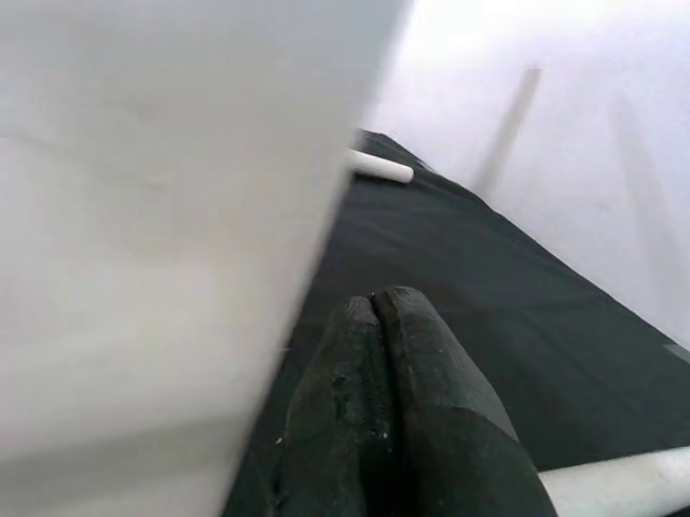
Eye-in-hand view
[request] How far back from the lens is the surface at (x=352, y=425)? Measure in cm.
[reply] 6.0 centimetres.
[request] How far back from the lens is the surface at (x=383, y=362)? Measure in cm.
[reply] 7.0 centimetres.
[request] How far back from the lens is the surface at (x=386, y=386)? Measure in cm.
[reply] 6.6 centimetres.
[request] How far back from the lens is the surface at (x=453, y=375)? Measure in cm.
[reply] 6.5 centimetres.
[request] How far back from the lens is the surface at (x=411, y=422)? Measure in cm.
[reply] 6.1 centimetres.
